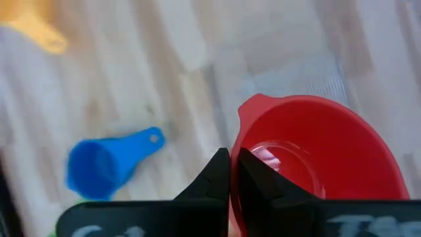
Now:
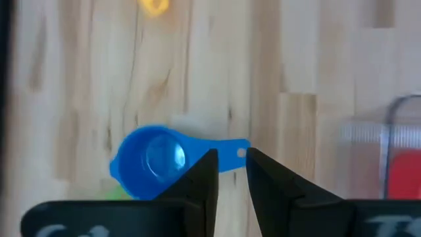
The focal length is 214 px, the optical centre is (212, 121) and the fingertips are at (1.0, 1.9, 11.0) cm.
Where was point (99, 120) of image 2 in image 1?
[60, 149]
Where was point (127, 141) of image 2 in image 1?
[70, 159]
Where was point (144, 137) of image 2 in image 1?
[83, 151]
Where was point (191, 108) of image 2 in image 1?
[120, 115]
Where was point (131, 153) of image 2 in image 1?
[81, 166]
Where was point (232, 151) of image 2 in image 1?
[146, 139]
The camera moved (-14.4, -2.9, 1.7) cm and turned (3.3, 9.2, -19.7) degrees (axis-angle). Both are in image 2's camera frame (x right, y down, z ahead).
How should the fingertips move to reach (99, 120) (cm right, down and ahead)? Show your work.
Same point in image 1: (60, 149)
Lens distortion: small
Corrected for the turn = (60, 149) rotated by (-3.3, -9.2, 19.7) degrees = (-2, 99)
Shift in x = -2 - 99 = -101 px
Pixels from centre = -2 - 212 = -214 px
Depth = (focal length * move right - pixels from centre * move ahead) / shift = (214 * (-14.4) - (-214) * 1.7) / (-101) = (-3081.6 - (-363.8)) / (-101) = -2717.8 / (-101) = 26.9 cm
Right of the camera ≈ -14.4 cm
Down from the camera ≈ -0.1 cm
From the fingertips = (right, down, depth) - fingertips = (-14.4, -0.1, 26.9) - (1.0, 1.9, 11.0) = (-15.4, -2.0, 15.9) cm
Would the fingertips close on that exact spot? no
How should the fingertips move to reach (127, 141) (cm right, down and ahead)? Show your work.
Same point in image 1: (70, 159)
Lens distortion: small
Corrected for the turn = (70, 159) rotated by (-3.3, -9.2, 19.7) degrees = (6, 114)
Shift in x = 6 - 127 = -121 px
Pixels from centre = 6 - 212 = -206 px
Depth = (focal length * move right - pixels from centre * move ahead) / shift = (214 * (-14.4) - (-206) * 1.7) / (-121) = (-3081.6 - (-350.2)) / (-121) = -2731.4 / (-121) = 22.6 cm
Right of the camera = (x - centre x) * depth / focal length = (127 - 212) * 22.6 / 214 = -9.0 cm
Down from the camera = (y - centre y) * depth / focal length = (141 - 121) * 22.6 / 214 = 2.1 cm
From the fingertips = (right, down, depth) - fingertips = (-9.0, 2.1, 22.6) - (1.0, 1.9, 11.0) = (-10.0, 0.2, 11.6) cm
Would the fingertips close on that exact spot? no
